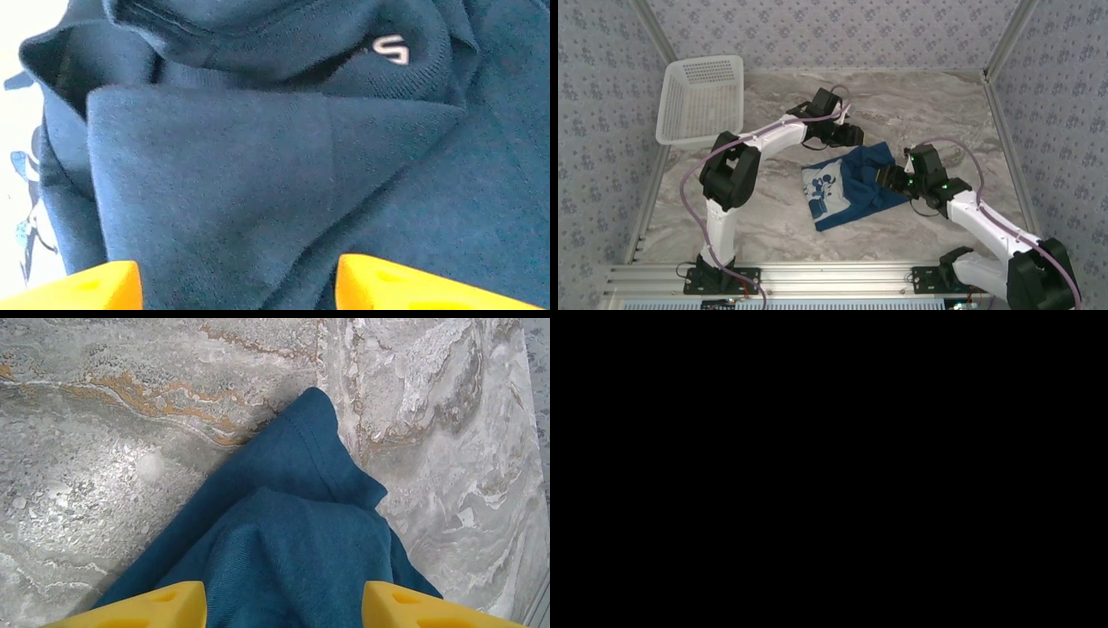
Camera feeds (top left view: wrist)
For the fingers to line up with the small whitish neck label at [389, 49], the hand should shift 5.2 centimeters to the right.
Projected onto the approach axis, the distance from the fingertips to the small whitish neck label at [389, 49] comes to 7.2 centimeters.
